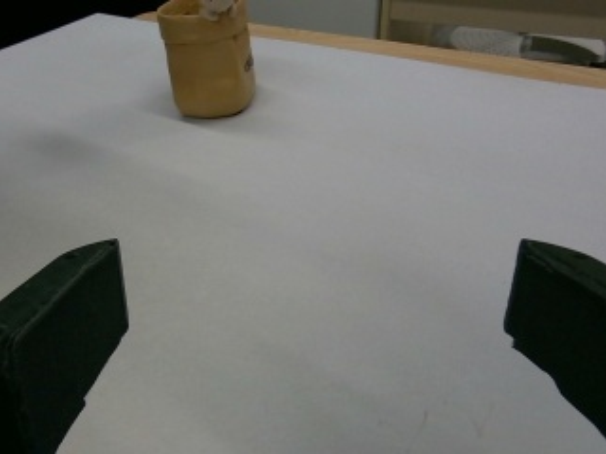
[request] At what distance from the camera does pixel (231, 256) appear? Reply in plain English.
[reply] The depth is 21.8 centimetres.
[request] closest to cam between pixel (334, 76) and pixel (214, 116)? Reply in plain English.
[reply] Pixel (214, 116).
[request] Which is closest to the camera between pixel (440, 118) and pixel (175, 349)? Reply in plain English.
[reply] Pretty sure it's pixel (175, 349).
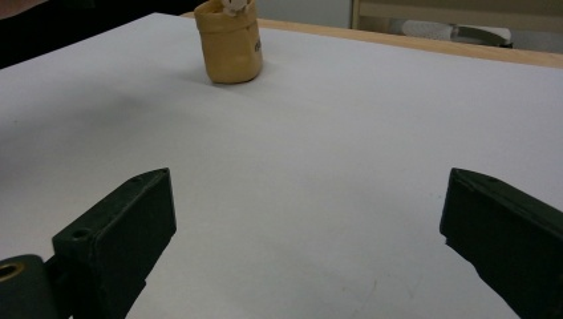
[request] At what distance from the camera does pixel (401, 294) appear? Reply in plain English.
[reply] The depth is 15.0 centimetres.
[request] closest to cam between pixel (271, 286) and pixel (337, 13)? Reply in plain English.
[reply] Pixel (271, 286).
[request] Which is closest to the camera between pixel (433, 138) and pixel (461, 200)? Reply in plain English.
[reply] Pretty sure it's pixel (461, 200).
